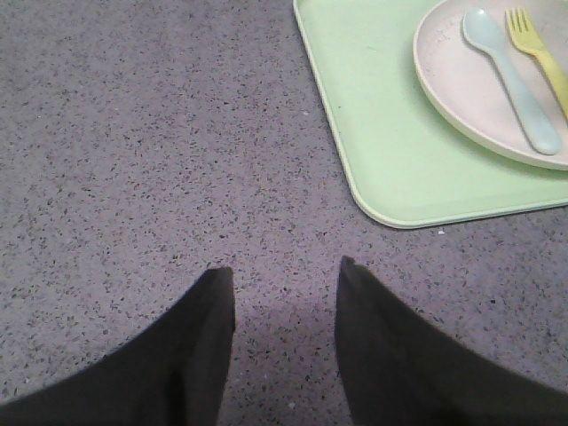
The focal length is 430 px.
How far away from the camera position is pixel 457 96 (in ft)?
1.150

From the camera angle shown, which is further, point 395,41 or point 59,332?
point 395,41

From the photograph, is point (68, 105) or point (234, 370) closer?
point (234, 370)

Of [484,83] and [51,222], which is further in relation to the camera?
[484,83]

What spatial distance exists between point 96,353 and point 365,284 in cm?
19.5

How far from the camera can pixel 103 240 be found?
0.903 ft

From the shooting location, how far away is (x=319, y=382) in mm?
236

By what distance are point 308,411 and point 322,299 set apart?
0.198 feet

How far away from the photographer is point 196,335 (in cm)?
8.2

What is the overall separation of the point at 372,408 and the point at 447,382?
0.027 metres

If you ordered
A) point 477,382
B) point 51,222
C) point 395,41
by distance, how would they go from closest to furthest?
point 477,382, point 51,222, point 395,41

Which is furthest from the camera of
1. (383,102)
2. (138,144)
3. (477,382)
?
(383,102)

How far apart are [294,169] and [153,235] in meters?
0.106

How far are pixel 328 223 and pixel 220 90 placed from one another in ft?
0.472

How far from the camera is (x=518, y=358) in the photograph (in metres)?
0.246

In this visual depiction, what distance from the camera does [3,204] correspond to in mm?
287

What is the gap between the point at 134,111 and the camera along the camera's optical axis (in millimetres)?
334

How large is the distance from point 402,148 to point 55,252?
0.802 ft

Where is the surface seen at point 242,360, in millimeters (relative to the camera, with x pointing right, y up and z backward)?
(-23, -92, -240)

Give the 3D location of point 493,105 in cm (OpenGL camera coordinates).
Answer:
(16.4, 7.0, -34.6)

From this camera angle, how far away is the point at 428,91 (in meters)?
0.323

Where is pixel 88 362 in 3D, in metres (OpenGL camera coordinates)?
(-0.106, -0.091, -0.237)

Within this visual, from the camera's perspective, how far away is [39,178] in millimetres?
299
